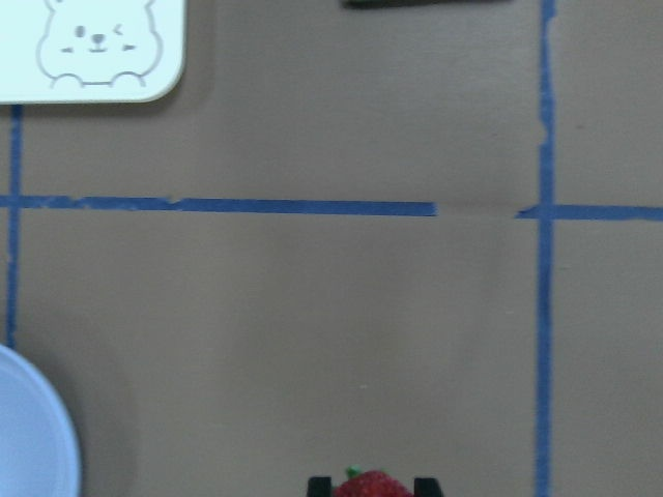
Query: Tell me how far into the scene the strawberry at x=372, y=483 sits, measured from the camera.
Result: The camera is 16.2 cm from the strawberry at x=372, y=483.
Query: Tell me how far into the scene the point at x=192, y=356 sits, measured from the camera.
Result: The camera is 35.4 cm from the point at x=192, y=356.
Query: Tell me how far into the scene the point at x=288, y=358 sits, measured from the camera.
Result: The camera is 34.3 cm from the point at x=288, y=358.
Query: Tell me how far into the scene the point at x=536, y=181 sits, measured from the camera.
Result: The camera is 32.1 cm from the point at x=536, y=181.
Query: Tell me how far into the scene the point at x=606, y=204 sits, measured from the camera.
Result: The camera is 31.5 cm from the point at x=606, y=204.
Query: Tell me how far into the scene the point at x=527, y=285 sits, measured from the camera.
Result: The camera is 32.0 cm from the point at x=527, y=285.
